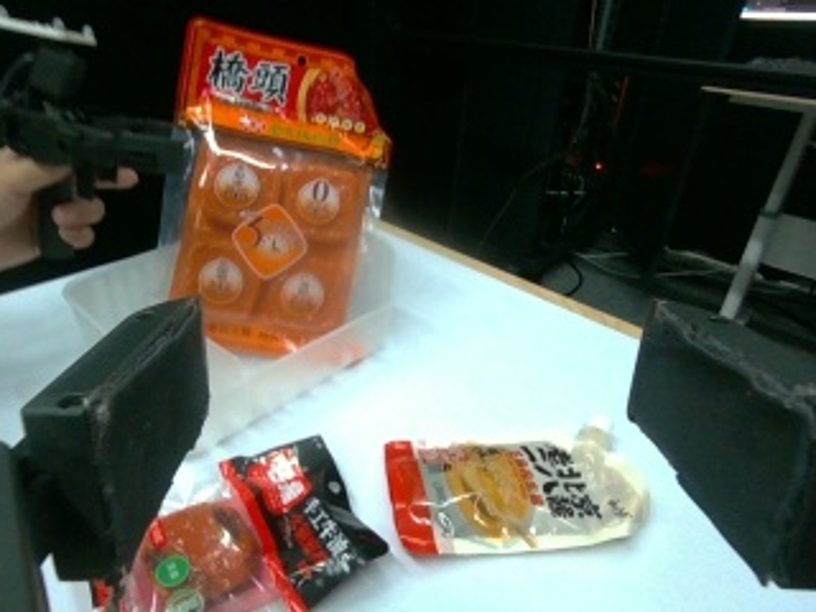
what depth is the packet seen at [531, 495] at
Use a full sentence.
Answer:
The distance between the lens and the packet seen at [531, 495] is 338 mm.
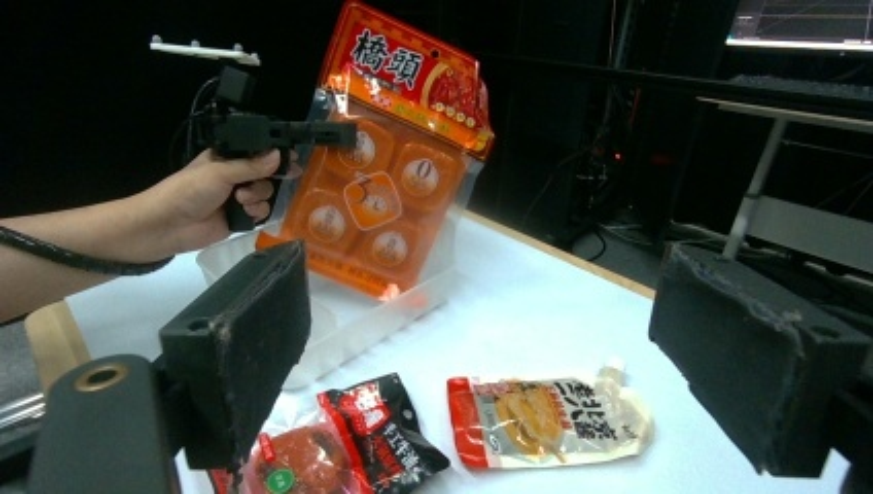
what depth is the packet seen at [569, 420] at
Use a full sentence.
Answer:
The distance between the lens and the packet seen at [569, 420] is 350 mm.
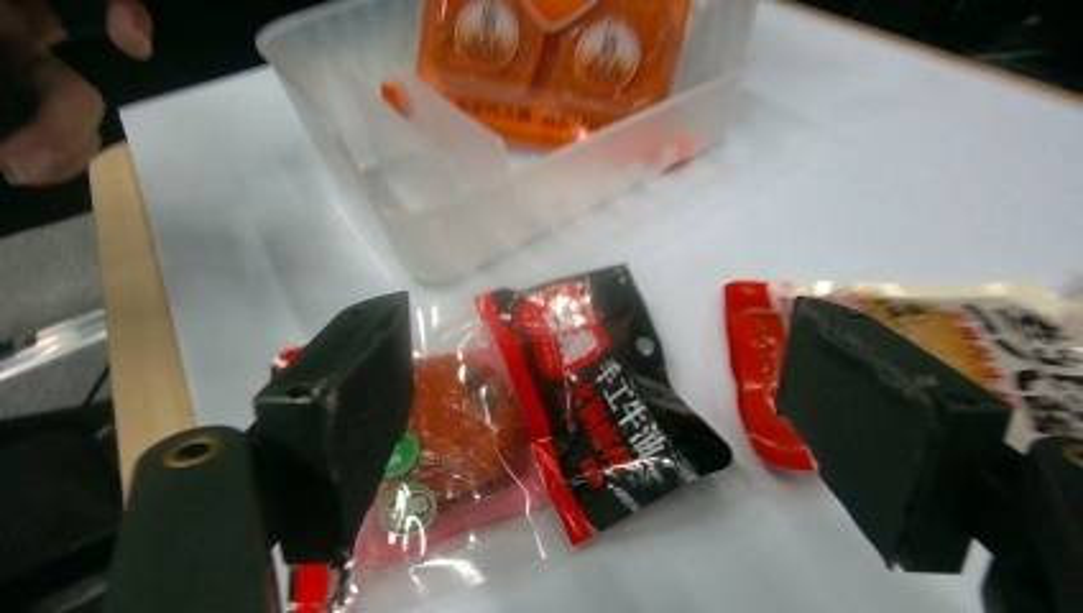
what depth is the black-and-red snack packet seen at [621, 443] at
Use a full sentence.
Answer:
The distance between the lens and the black-and-red snack packet seen at [621, 443] is 190 mm.
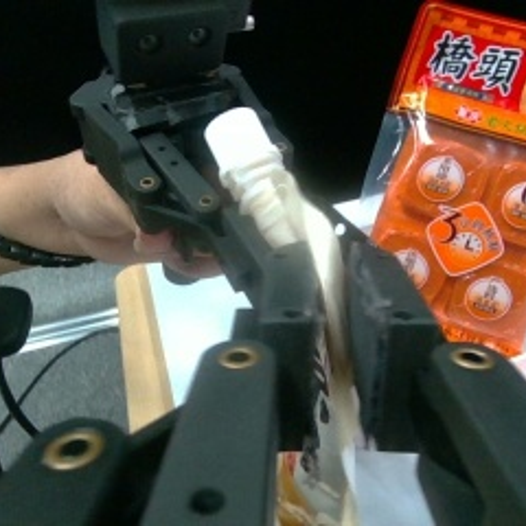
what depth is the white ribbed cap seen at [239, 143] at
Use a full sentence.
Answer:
The distance between the lens and the white ribbed cap seen at [239, 143] is 129 mm.
